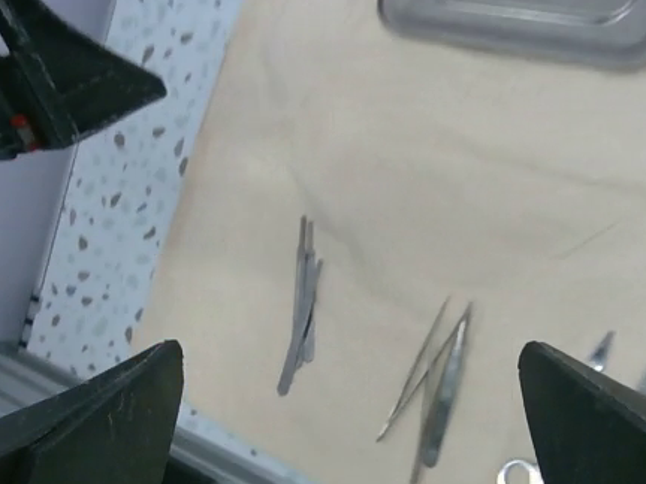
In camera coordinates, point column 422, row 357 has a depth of 45.4 centimeters.
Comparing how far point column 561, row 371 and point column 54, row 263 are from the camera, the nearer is point column 561, row 371.
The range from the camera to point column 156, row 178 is 65.0 centimeters.
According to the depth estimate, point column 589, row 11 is 43.4 centimeters from the camera.
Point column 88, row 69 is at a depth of 33.5 centimeters.
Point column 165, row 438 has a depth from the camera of 13.6 centimeters.
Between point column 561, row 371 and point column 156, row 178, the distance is 58.7 centimeters.
